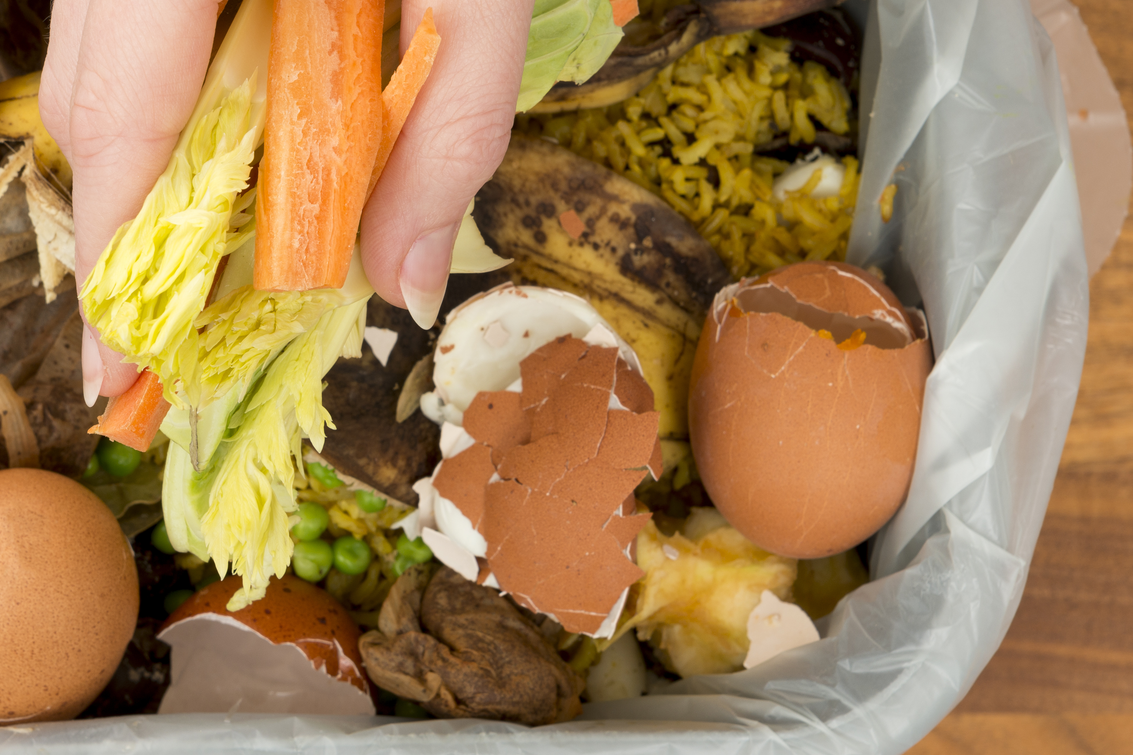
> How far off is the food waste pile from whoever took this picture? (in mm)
about 255 millimetres
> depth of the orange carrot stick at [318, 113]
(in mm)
about 200 millimetres
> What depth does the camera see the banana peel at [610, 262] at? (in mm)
about 285 millimetres
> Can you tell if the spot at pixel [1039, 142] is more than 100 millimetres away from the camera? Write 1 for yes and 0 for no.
1
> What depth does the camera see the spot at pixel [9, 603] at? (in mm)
about 256 millimetres
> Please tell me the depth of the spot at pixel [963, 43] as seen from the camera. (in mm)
about 274 millimetres
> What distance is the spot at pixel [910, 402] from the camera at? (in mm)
about 266 millimetres
